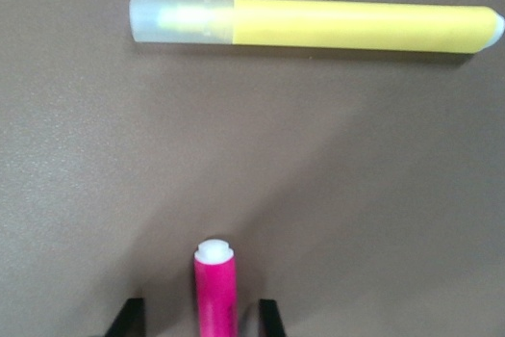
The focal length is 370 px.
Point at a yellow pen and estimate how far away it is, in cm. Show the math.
Position in the image: (168, 19)
Endpoints: (130, 17), (503, 30)
Size in the image = sqrt((503 - 130)^2 + (30 - 17)^2) = 373 px
Physical size: about 13.2 cm
Depth = focal length * physical size / size in the image = 370 * 13.2 / 373 = 13.1 cm
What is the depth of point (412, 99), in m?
0.145
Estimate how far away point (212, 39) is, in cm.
13.1
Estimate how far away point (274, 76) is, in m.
0.141
